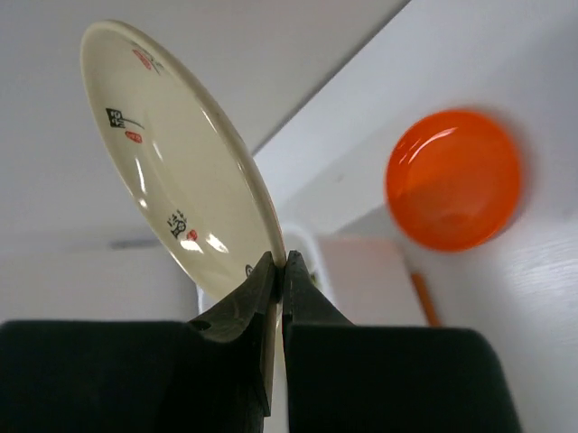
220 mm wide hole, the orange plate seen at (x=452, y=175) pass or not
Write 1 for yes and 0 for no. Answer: 1
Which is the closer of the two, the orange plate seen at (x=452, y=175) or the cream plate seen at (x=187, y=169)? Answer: cream plate
